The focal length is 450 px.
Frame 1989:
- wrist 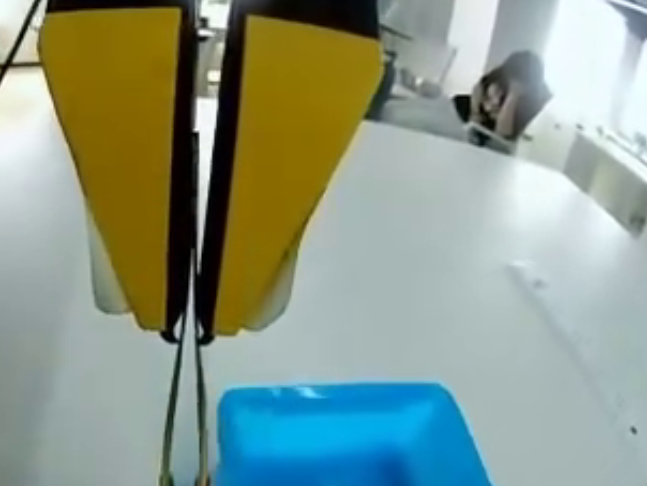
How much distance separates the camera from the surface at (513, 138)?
199.7 cm
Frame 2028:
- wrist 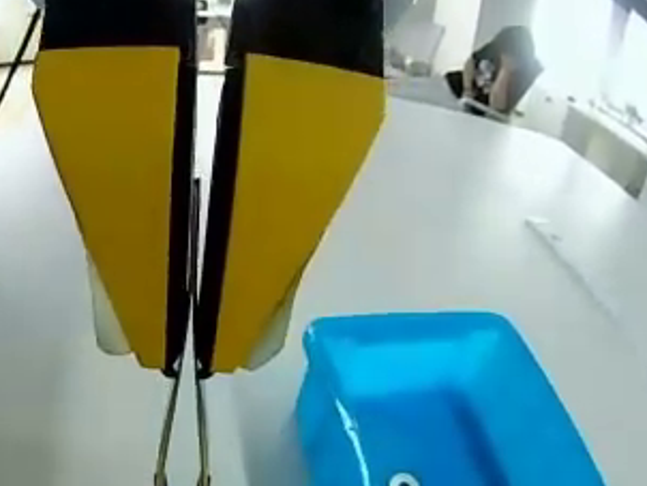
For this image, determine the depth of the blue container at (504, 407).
21.8 cm
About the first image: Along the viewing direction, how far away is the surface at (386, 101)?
241.9 cm
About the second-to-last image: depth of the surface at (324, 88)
6.0 cm
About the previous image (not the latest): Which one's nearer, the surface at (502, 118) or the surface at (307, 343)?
the surface at (307, 343)
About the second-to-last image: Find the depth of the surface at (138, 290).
5.6 cm
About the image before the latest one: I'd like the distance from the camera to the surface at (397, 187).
58.5 cm
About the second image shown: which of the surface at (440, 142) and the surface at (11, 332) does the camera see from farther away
the surface at (440, 142)
